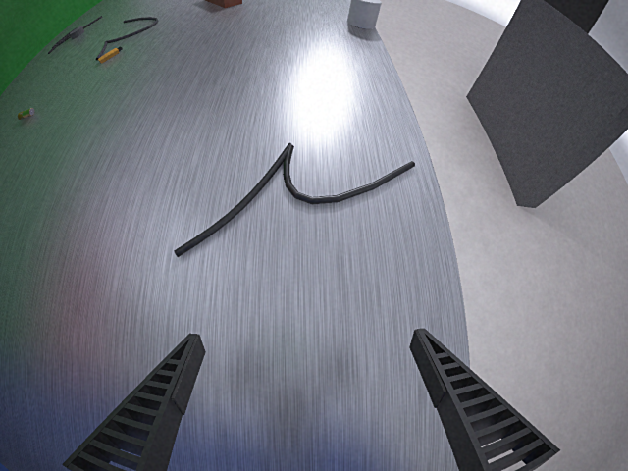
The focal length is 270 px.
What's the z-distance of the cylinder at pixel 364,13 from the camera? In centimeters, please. 35.4cm from the camera.
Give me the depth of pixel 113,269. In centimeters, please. Close to 17.9cm.
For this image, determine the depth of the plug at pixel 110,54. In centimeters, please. The depth is 30.6cm.
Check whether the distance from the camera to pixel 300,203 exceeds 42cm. no
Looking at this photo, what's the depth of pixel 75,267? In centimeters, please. That's 17.4cm.
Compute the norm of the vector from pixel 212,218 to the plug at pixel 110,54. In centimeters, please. ~43.6cm
